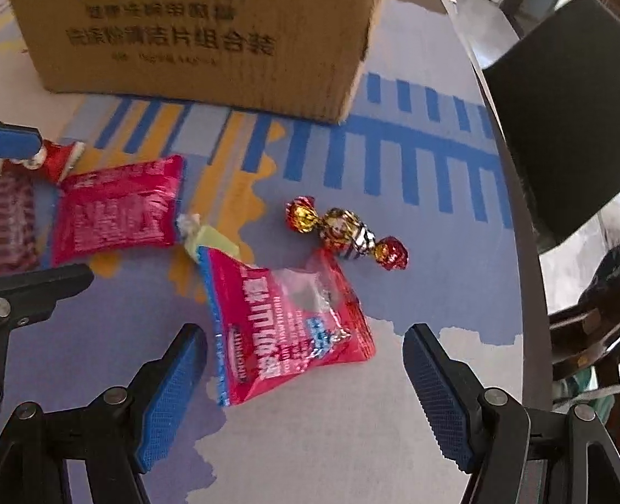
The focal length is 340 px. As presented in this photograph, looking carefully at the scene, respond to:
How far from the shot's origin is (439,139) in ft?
0.704

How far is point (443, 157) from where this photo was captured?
0.683ft

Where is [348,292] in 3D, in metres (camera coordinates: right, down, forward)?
(0.018, 0.019, 0.159)

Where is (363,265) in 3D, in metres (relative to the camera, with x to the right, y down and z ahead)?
(0.027, 0.007, 0.169)

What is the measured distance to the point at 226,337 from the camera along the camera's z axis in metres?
0.110

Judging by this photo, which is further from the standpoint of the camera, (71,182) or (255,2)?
(71,182)

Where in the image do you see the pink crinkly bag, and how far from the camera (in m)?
(289,325), 0.122 m

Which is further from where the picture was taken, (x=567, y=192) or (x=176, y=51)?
(x=567, y=192)

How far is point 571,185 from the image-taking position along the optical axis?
44.5 cm

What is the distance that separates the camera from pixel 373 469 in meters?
0.131

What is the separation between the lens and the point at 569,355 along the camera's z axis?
244mm

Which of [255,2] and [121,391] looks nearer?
[121,391]

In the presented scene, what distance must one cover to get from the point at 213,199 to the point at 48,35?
0.164 m

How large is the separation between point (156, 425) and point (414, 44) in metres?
0.338

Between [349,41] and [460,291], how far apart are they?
14.2 centimetres

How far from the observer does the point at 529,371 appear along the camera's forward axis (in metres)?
0.157

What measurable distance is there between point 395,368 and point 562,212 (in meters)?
0.526

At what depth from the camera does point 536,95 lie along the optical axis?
50.0 cm
